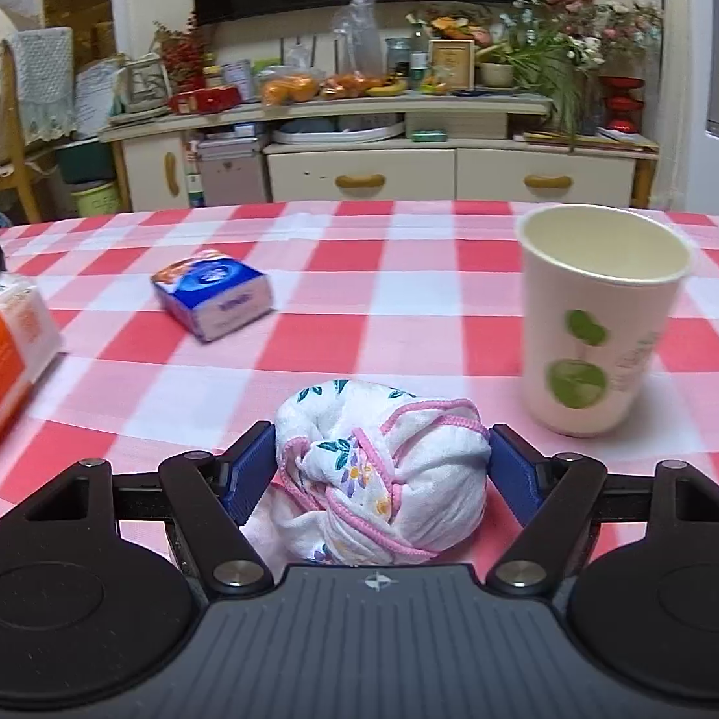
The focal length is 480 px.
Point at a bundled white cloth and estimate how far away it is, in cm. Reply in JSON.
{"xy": [384, 477], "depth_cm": 10.8}
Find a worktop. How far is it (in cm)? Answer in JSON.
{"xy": [410, 295], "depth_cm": 28.0}
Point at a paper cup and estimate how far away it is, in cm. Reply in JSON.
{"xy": [601, 321], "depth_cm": 14.3}
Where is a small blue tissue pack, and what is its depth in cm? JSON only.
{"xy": [212, 292], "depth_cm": 24.2}
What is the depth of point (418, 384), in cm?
21.2
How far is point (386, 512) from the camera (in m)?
0.105
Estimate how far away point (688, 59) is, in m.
0.924
